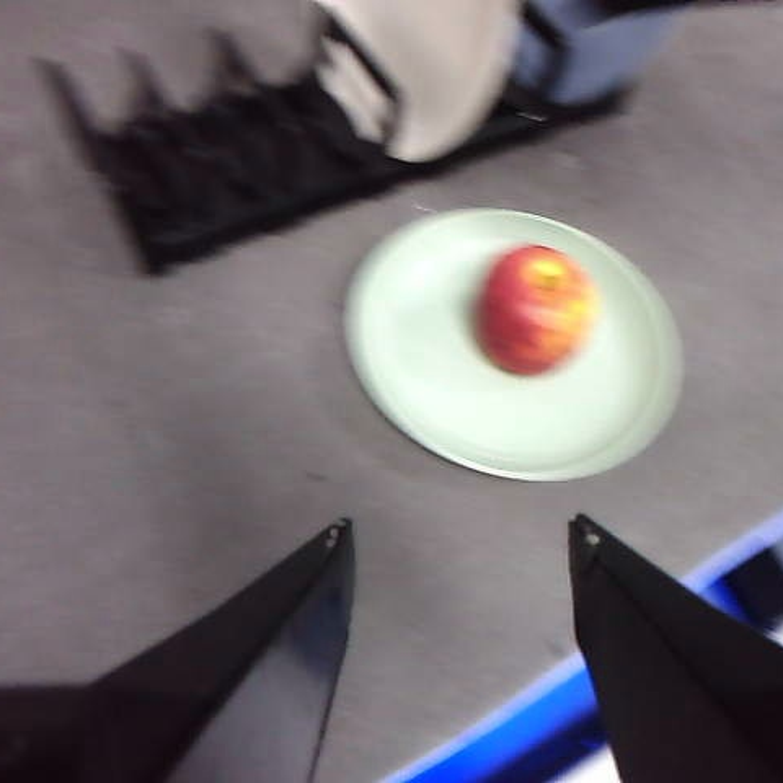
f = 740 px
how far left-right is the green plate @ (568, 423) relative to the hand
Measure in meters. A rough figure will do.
right: 0.07 meters
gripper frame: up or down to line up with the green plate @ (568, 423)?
down
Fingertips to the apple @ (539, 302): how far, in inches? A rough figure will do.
12 inches
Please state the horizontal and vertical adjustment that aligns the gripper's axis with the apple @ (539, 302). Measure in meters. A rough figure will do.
right: 0.04 meters, down: 0.03 meters
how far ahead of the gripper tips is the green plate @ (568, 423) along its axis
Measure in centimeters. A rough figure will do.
31 centimeters
